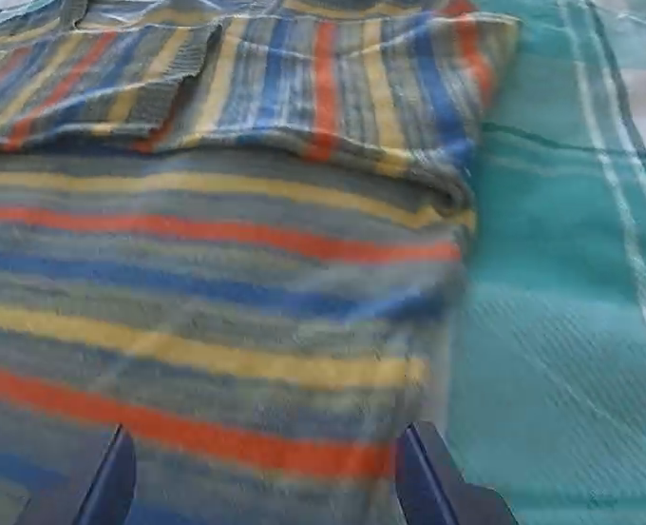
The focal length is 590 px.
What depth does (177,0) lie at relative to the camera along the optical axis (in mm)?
342

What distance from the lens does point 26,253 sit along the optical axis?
0.694 ft

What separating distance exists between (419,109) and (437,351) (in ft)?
0.41

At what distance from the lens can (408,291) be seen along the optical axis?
0.603 ft

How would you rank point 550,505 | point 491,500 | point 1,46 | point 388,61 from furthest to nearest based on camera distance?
point 1,46, point 388,61, point 550,505, point 491,500

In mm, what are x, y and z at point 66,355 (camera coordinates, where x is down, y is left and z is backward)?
(30, 83, -176)

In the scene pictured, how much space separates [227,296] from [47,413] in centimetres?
7.0

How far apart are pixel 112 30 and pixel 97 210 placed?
18.1 centimetres

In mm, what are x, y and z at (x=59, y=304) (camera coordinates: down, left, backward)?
(15, 93, -192)

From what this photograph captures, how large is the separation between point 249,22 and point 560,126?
18.1 cm

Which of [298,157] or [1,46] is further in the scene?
[1,46]

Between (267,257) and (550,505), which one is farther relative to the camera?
(267,257)

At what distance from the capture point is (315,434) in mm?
154

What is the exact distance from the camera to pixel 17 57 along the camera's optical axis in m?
0.34

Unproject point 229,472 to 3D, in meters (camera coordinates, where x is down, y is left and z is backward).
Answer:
(0.056, 0.024, -0.147)

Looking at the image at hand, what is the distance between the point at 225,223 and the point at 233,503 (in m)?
0.11

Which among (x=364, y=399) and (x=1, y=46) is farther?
(x=1, y=46)

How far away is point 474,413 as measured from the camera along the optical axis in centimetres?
16.1

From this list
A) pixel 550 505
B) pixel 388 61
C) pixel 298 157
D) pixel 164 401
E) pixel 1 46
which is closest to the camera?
pixel 550 505

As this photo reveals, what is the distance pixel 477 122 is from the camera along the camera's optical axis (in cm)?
24.4

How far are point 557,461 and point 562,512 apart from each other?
0.01m

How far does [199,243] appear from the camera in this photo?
0.682ft

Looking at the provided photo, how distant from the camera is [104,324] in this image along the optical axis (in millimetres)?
184
